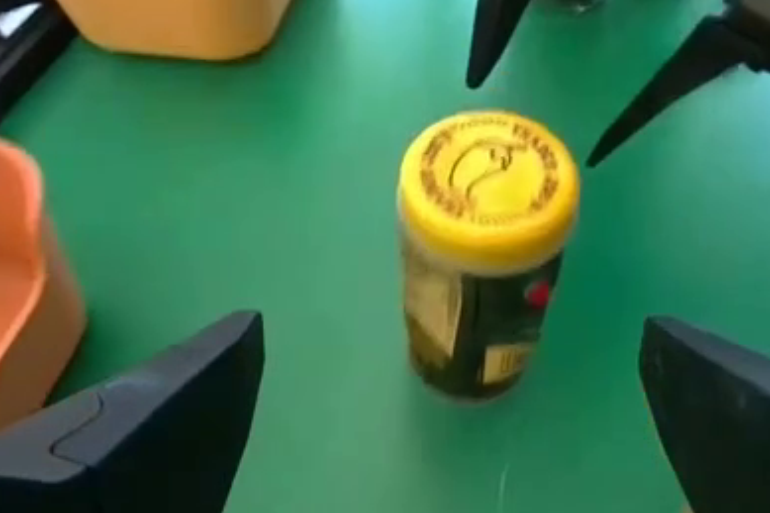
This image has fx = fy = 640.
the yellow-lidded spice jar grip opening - 4.6 cm
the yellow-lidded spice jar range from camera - 18.0 cm
